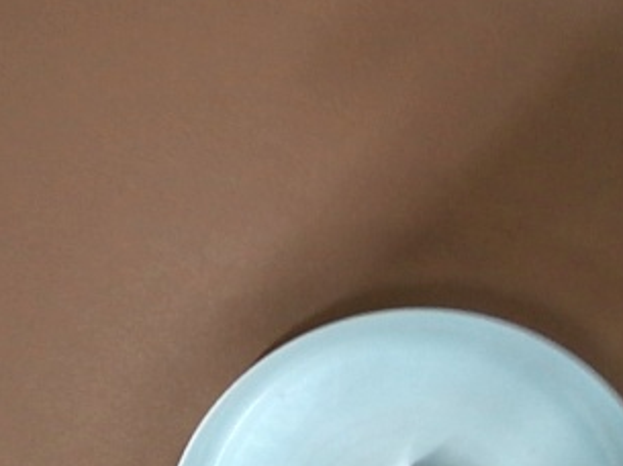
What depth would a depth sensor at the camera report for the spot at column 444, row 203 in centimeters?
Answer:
28.2 cm
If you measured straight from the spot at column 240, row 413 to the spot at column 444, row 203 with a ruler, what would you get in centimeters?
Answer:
10.5 cm
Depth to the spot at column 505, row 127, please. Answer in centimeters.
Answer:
27.8 cm
